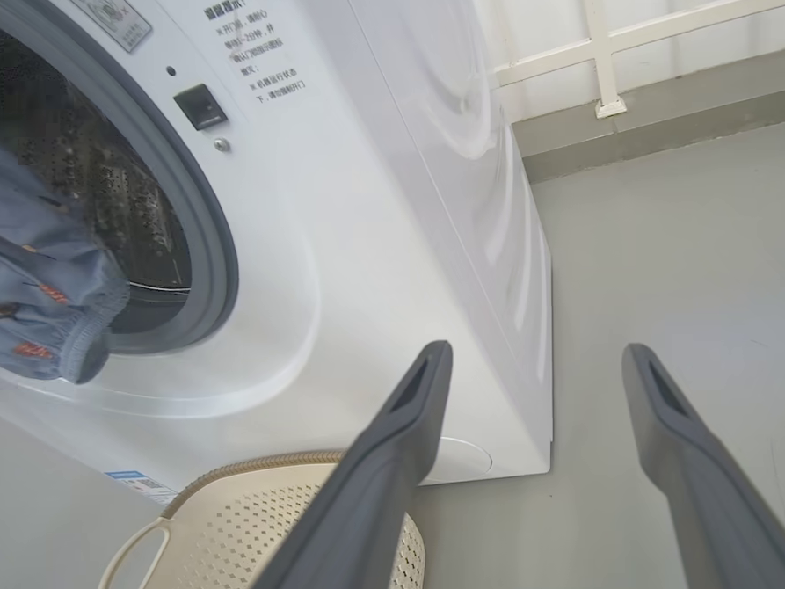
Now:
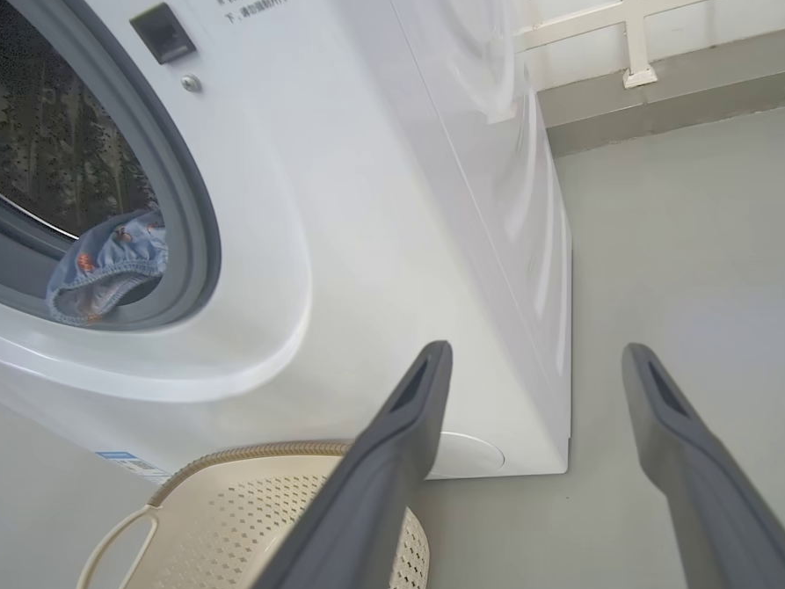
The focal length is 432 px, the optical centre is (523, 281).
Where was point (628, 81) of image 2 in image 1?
[599, 111]
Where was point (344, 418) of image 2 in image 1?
[341, 429]
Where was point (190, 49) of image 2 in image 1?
[222, 119]
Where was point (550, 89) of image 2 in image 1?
[527, 120]
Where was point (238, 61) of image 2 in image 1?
[264, 129]
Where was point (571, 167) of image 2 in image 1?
[548, 193]
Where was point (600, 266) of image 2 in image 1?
[579, 284]
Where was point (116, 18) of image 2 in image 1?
[161, 95]
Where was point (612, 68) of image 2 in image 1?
[585, 99]
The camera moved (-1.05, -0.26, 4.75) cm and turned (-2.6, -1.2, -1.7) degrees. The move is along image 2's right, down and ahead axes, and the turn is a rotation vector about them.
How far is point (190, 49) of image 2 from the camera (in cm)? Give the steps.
Match in image 1: (222, 119)
Lens distortion: too large to triangulate
Estimated depth: about 18.5 cm
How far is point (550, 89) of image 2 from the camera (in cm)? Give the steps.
Match in image 1: (527, 120)
Lens distortion: small
With the camera's turn undone = (527, 120) rotated by (2.6, 1.2, 1.7) degrees = (541, 98)
Shift in x = 541 - 550 = -9 px, too small to triangulate
Estimated depth: about 93.8 cm
